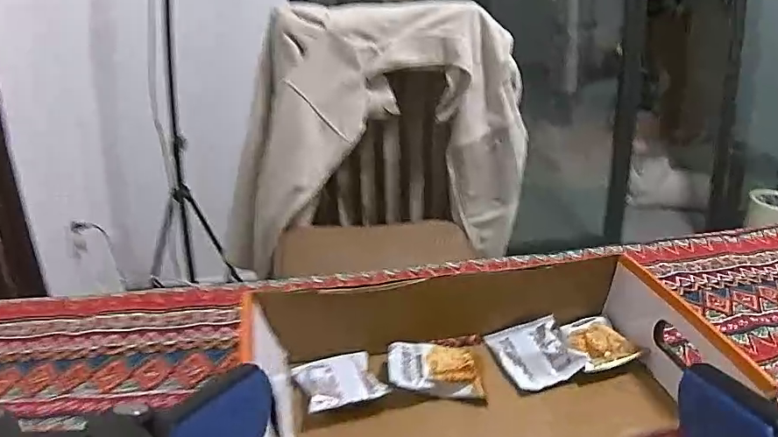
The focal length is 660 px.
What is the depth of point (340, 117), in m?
1.221
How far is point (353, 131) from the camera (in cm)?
123.4
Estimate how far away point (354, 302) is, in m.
0.510
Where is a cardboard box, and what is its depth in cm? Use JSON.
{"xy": [561, 422], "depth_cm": 45.8}
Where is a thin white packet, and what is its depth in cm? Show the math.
Pixel: (536, 359)
Opposite edges: (506, 371), (560, 334)
Size in the image = √((560 - 506)² + (371 - 334)²) = 65 px
Real size ≈ 5.3 cm
Distance = focal length × real size / size in the image = 660 × 5.3 / 65 = 53.8 cm
